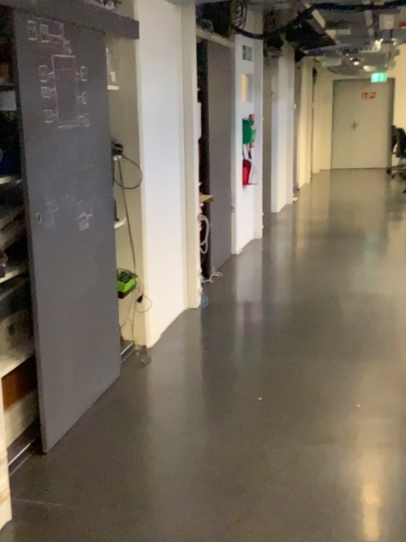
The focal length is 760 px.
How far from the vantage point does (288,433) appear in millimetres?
3569

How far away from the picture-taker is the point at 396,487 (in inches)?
120

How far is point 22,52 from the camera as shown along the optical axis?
3009 millimetres

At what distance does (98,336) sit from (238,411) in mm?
837

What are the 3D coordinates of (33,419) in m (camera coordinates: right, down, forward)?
(-0.79, 0.69, 3.51)

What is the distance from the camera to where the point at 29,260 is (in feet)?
10.5

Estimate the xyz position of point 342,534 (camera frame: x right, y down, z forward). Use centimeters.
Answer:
(49, 93, 271)

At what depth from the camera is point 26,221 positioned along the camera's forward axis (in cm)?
321

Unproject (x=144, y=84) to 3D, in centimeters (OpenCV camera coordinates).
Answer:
(-35, -112, 461)

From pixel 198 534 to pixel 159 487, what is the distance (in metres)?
0.39

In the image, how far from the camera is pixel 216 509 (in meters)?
2.90

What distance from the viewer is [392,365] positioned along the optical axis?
4.45m

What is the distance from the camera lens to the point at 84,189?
3761 millimetres

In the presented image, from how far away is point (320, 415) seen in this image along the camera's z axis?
148 inches
